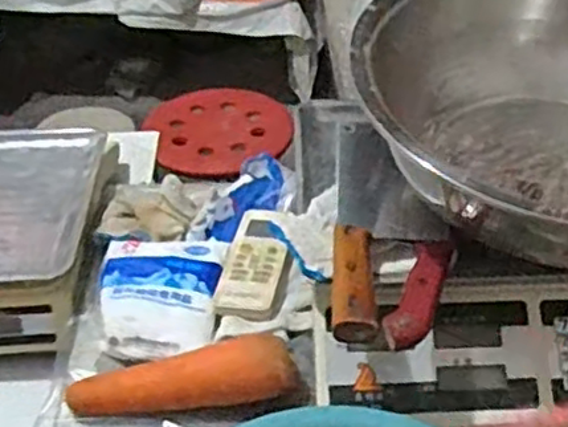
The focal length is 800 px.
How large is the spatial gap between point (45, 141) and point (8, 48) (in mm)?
1394

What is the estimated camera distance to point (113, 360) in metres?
0.701

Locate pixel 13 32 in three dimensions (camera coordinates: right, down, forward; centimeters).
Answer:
(-71.0, -47.6, 214.5)

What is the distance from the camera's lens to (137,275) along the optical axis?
0.745 metres

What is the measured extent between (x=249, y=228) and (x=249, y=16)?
1474 millimetres

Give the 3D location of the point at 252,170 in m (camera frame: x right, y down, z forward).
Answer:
(-0.034, -0.046, 0.855)

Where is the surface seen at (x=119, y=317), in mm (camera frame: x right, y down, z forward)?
(-141, 89, 697)

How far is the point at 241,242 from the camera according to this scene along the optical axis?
0.777 meters

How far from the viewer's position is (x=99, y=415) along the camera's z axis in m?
0.653

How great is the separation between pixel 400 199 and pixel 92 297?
29.9 cm

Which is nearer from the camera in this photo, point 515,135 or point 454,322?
point 454,322

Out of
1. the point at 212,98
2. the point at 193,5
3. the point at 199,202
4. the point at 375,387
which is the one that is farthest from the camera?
the point at 193,5

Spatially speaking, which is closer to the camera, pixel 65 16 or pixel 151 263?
pixel 151 263

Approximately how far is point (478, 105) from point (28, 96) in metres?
1.796

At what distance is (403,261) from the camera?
650 mm

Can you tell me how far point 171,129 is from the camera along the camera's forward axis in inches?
62.16

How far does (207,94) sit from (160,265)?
1004mm

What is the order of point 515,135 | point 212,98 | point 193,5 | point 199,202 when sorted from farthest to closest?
point 193,5 → point 212,98 → point 199,202 → point 515,135

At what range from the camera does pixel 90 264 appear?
78.9 cm

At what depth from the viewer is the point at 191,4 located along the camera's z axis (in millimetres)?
2153

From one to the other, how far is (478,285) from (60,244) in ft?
1.240

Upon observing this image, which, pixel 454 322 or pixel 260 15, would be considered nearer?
pixel 454 322

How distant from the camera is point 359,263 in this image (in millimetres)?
591
